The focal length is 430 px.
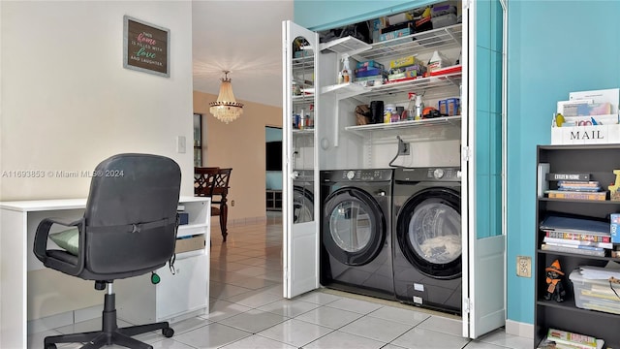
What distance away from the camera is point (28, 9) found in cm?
252

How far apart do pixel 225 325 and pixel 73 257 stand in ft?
3.25

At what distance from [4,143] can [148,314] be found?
4.15 feet

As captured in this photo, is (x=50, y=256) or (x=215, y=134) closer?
(x=50, y=256)

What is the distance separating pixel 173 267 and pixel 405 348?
1.42 m

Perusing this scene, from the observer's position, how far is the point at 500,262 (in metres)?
2.54

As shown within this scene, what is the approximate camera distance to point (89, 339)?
213 centimetres

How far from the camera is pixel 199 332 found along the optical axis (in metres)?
2.51

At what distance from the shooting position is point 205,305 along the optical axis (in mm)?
2814

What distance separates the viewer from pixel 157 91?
317 cm

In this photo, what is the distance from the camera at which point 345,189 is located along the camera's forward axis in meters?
3.31

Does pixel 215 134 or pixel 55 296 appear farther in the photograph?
pixel 215 134

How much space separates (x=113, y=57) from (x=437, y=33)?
228 centimetres

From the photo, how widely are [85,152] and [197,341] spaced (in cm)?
140

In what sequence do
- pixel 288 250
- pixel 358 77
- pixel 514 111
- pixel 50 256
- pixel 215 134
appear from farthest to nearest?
pixel 215 134
pixel 358 77
pixel 288 250
pixel 514 111
pixel 50 256

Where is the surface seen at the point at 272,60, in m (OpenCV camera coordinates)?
(-0.47, -1.44, 5.49)

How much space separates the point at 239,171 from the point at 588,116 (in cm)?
665

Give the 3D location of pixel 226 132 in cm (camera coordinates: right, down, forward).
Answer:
(-153, -77, 792)

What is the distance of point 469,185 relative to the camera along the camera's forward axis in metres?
2.36

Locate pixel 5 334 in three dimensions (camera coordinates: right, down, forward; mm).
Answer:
(-1480, 779, 2107)

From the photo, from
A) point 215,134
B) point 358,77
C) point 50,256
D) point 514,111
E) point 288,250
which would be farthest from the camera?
point 215,134

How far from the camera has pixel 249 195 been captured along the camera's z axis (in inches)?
331

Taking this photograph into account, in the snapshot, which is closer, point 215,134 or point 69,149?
point 69,149
